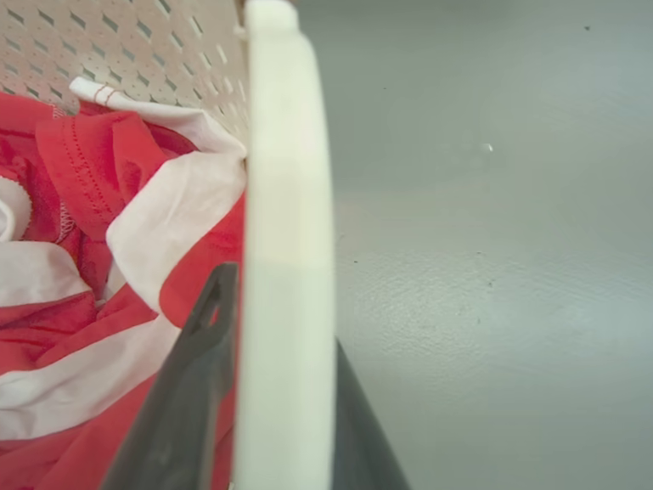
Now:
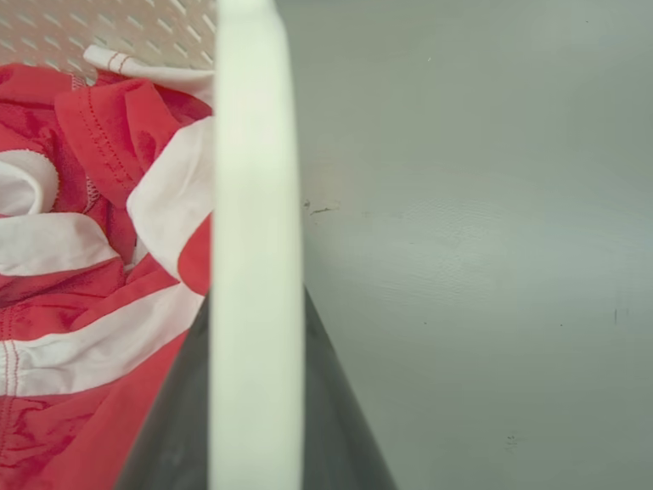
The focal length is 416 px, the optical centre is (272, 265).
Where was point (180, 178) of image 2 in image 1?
moved
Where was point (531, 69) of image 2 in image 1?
[577, 426]
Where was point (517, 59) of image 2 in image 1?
[553, 405]
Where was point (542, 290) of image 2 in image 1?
out of view
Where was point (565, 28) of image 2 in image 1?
[640, 351]
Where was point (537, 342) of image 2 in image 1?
out of view
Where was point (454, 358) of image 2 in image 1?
out of view
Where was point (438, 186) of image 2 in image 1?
out of view
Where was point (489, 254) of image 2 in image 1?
out of view
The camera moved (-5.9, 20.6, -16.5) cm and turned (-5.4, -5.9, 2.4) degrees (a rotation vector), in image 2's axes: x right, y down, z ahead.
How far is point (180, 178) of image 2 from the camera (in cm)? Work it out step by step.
In image 1: it moved, so can't triangulate
Depth ≈ 14.6 cm
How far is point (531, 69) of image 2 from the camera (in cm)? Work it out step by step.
In image 1: (577, 426)
Lens distortion: too large to triangulate
Depth ≈ 32.8 cm
